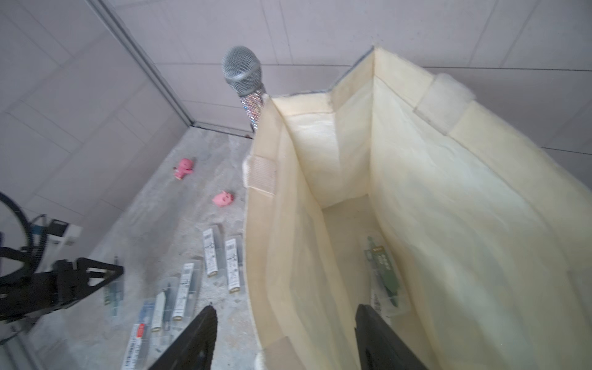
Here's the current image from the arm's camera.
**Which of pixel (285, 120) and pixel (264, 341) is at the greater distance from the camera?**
Pixel (285, 120).

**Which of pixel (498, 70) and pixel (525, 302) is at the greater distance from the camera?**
Pixel (498, 70).

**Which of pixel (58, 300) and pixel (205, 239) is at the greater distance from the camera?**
Pixel (205, 239).

